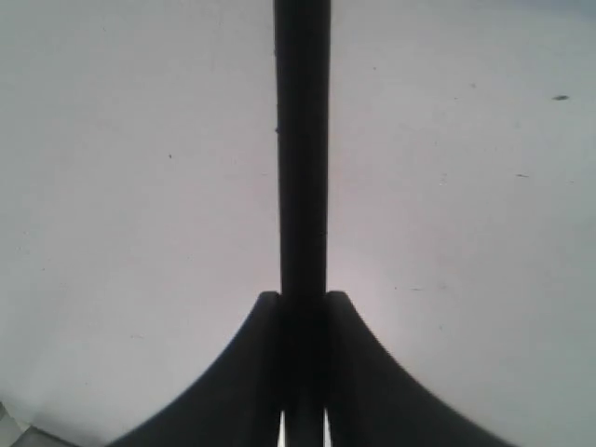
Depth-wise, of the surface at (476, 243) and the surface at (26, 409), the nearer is the surface at (476, 243).
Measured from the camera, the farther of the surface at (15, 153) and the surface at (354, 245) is the surface at (15, 153).
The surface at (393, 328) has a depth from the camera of 32 cm.
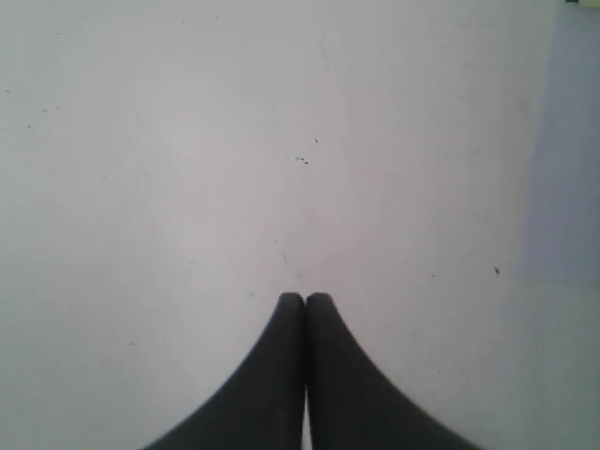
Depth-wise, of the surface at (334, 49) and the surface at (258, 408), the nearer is the surface at (258, 408).
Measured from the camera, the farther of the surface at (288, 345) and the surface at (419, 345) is the surface at (419, 345).
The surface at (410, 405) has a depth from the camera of 7 cm.
